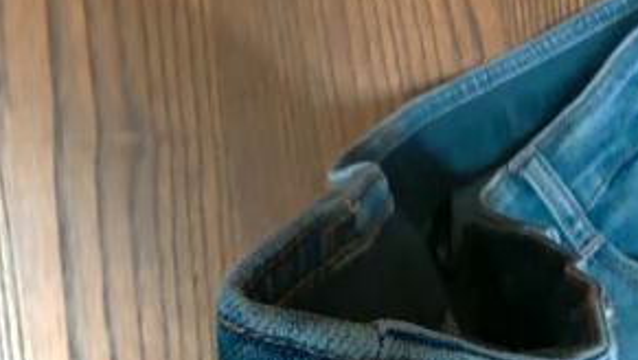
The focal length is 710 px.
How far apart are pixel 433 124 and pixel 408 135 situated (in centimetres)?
1.1

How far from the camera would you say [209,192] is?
11.67 inches

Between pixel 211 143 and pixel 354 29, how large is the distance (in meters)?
0.08

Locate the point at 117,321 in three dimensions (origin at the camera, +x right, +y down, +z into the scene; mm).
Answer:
(-85, 59, 296)

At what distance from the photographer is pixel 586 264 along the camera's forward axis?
306 mm

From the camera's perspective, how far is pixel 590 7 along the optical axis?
11.95 inches

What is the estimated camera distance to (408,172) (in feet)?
0.98

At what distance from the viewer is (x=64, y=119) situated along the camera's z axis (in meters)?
0.29

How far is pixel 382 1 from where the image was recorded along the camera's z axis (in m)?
0.30

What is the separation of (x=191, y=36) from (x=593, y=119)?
0.17 meters

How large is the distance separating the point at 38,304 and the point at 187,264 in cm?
6.5

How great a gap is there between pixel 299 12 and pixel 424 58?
0.06 m

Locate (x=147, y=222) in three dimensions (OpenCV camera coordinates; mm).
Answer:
(-72, 18, 295)

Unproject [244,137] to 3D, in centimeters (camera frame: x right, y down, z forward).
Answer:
(-3.1, -1.8, 29.6)

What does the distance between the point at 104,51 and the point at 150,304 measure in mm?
107

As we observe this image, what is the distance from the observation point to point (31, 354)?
0.29m

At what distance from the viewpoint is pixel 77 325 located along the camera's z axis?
0.29 m

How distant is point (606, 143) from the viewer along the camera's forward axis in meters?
0.30
